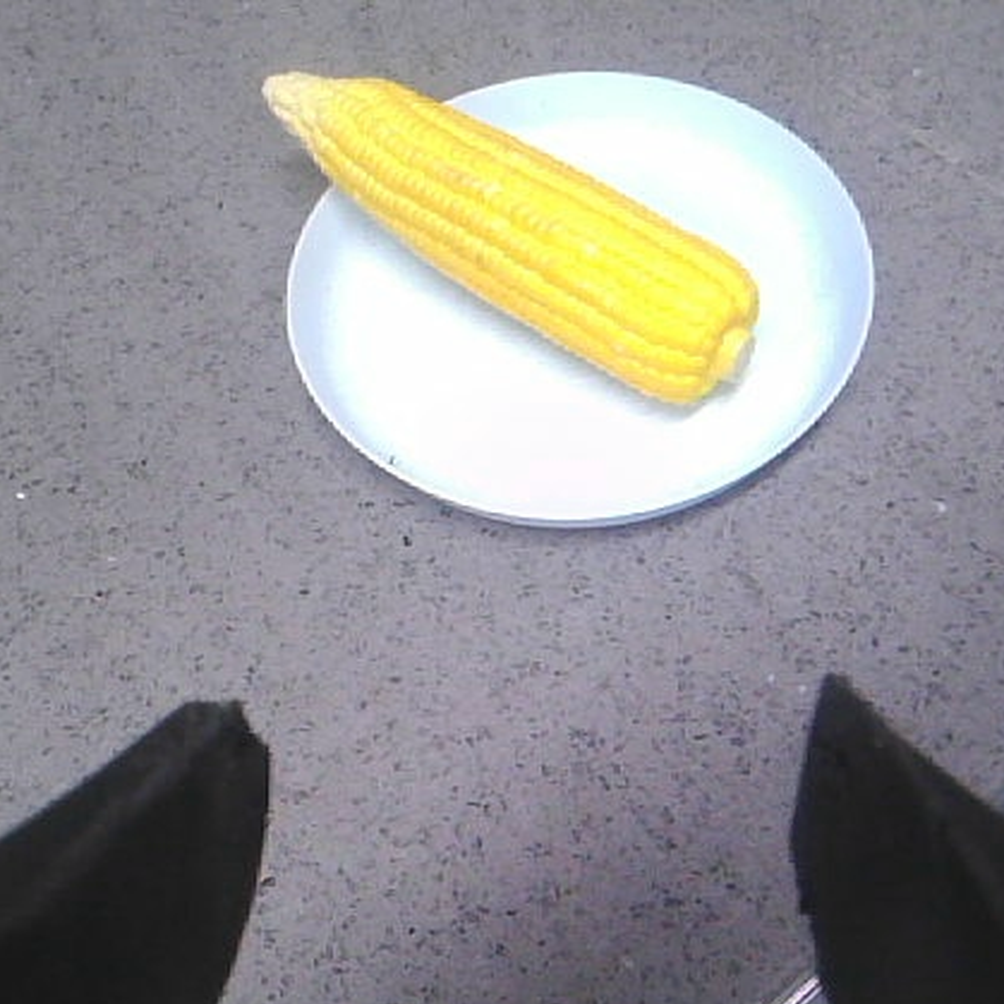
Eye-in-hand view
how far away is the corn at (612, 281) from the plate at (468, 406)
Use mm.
63 mm

